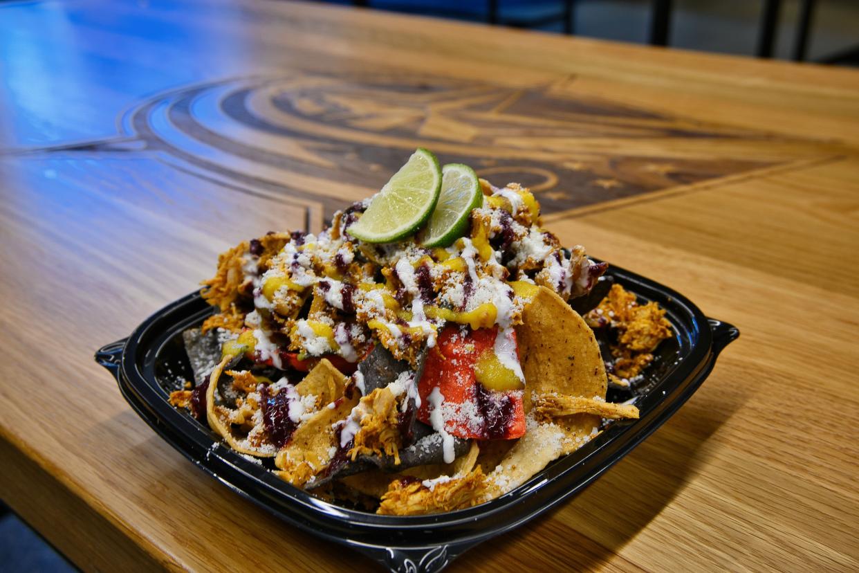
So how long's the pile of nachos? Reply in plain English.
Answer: 0.174 m end to end.
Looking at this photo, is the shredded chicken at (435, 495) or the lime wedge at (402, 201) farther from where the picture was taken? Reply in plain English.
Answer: Looks like the lime wedge.
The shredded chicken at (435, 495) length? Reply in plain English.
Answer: around 0.034 m
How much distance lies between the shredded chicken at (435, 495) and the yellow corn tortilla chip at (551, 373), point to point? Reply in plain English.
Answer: Approximately 0.075 m.
